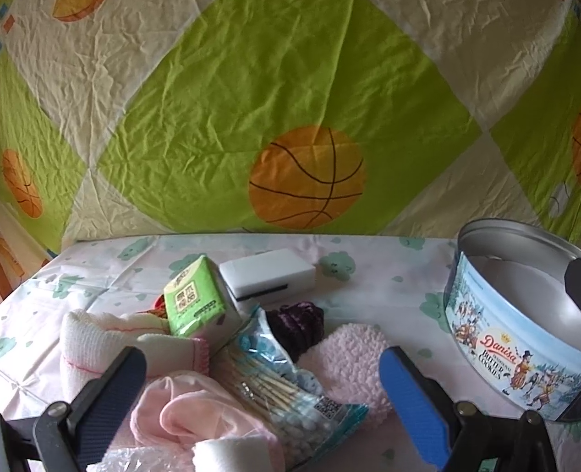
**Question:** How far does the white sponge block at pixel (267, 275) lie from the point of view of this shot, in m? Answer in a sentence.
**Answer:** Along the camera's viewing axis, the white sponge block at pixel (267, 275) is 0.268 meters out.

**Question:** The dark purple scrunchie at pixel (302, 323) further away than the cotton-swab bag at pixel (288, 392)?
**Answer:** yes

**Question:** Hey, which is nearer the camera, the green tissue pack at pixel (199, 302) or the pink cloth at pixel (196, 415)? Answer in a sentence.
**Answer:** In the comparison between the green tissue pack at pixel (199, 302) and the pink cloth at pixel (196, 415), the closer to the camera is the pink cloth.

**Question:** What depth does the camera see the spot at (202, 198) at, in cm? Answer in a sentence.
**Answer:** Along the camera's viewing axis, the spot at (202, 198) is 36.4 centimeters out.

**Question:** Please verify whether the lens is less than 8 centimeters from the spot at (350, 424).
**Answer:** no

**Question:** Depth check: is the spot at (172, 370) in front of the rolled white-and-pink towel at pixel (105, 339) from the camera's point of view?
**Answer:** no

